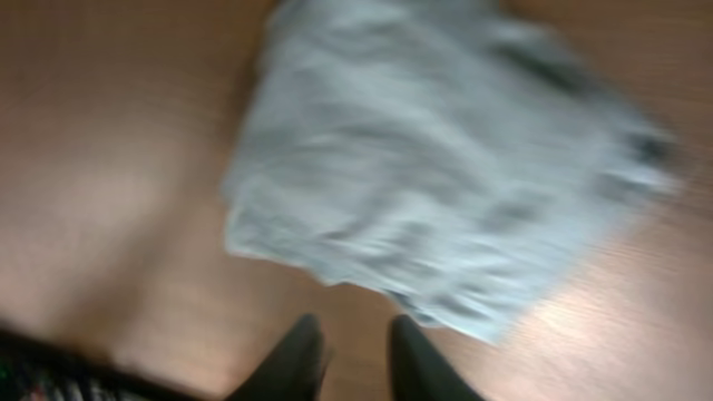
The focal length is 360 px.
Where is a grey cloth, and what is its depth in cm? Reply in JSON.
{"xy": [447, 159], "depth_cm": 23.3}
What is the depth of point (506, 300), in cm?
26.1
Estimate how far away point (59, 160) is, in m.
0.318
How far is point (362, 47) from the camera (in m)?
0.220
